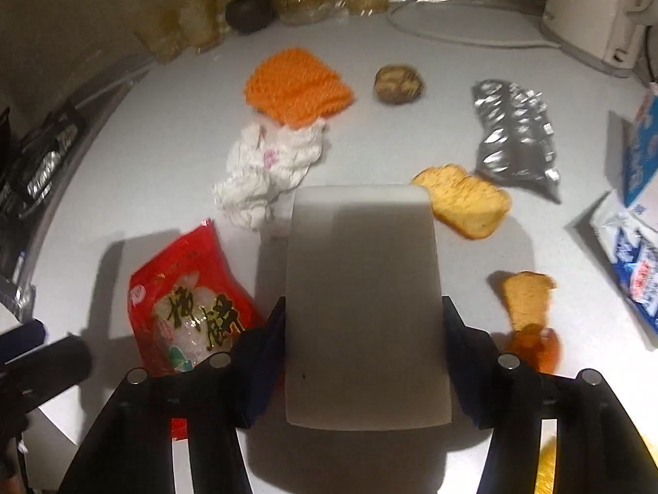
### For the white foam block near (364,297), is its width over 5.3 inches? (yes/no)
no

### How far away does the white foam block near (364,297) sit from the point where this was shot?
0.110 metres from the camera.

